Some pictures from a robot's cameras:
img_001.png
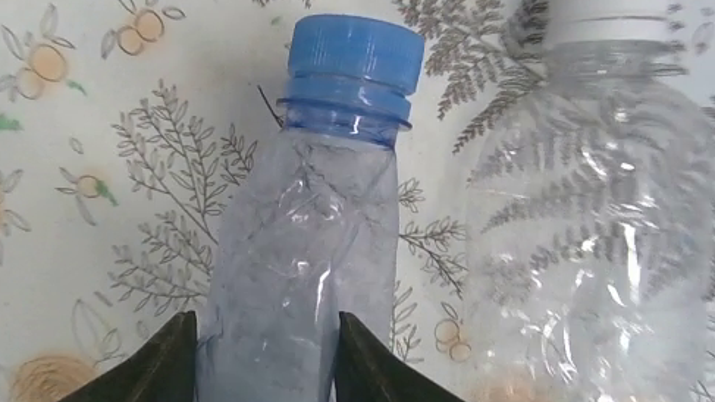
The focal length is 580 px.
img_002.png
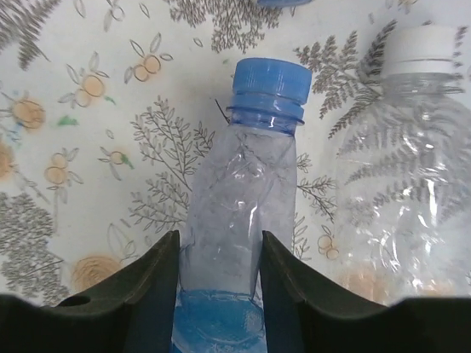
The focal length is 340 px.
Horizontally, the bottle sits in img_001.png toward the right.
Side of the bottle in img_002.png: right.
